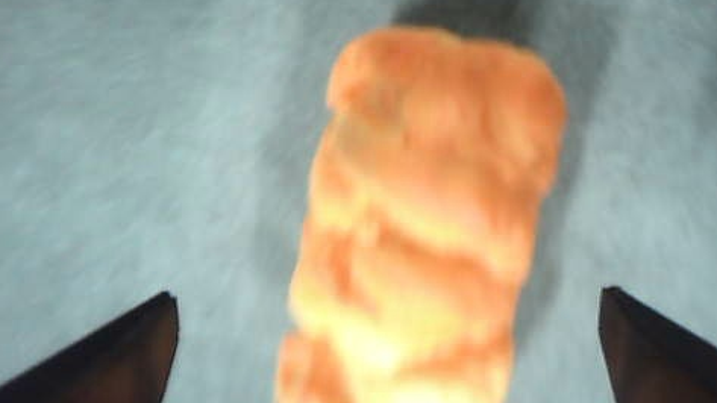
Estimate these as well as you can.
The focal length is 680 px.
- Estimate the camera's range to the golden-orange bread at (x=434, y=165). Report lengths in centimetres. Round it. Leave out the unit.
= 14
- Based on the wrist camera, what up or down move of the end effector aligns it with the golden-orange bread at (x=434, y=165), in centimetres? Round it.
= up 2
